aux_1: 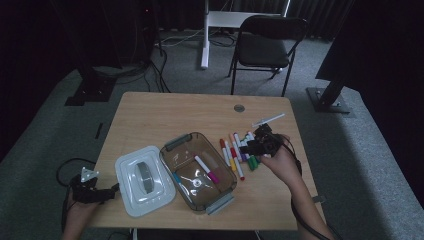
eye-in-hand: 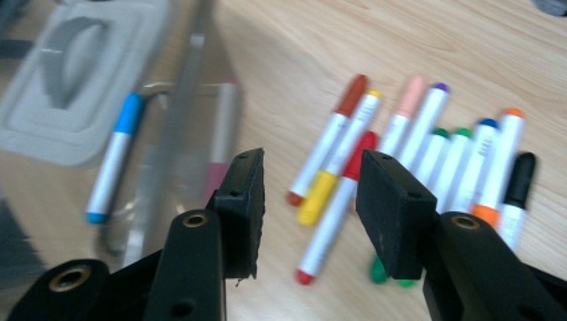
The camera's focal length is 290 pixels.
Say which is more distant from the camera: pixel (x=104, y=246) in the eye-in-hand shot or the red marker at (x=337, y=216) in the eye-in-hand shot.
pixel (x=104, y=246) in the eye-in-hand shot
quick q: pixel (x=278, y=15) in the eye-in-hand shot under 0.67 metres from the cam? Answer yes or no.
Yes.
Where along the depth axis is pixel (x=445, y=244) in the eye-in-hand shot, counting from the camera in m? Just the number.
0.064
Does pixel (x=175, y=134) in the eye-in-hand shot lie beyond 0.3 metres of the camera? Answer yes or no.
No.
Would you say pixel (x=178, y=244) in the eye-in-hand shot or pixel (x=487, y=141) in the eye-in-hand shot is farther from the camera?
pixel (x=487, y=141) in the eye-in-hand shot
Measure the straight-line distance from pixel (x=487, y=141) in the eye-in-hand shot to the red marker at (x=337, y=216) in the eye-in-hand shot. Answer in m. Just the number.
0.132
